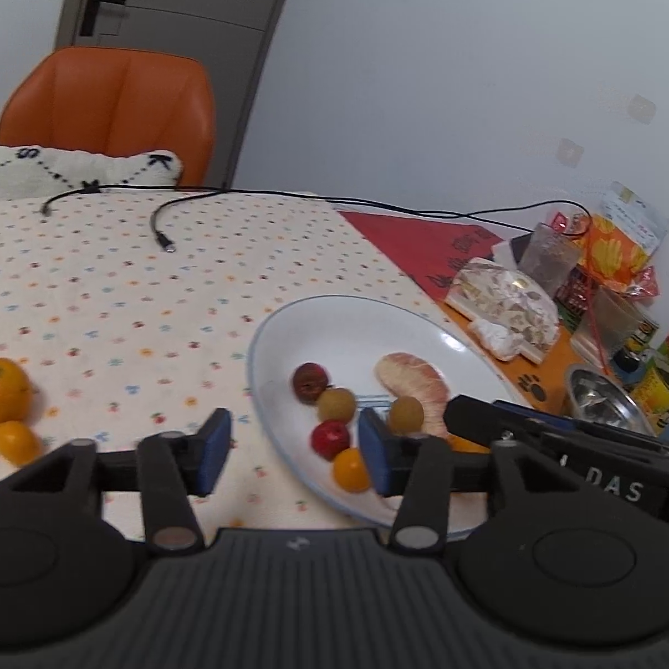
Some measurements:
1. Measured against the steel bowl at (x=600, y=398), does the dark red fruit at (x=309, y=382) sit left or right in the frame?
left
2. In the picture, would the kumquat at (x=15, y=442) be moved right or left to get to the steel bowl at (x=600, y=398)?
right
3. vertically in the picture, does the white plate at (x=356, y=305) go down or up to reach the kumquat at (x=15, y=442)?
down
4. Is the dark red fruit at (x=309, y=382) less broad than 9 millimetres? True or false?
False
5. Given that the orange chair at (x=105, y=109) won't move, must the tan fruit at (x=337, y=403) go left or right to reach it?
left
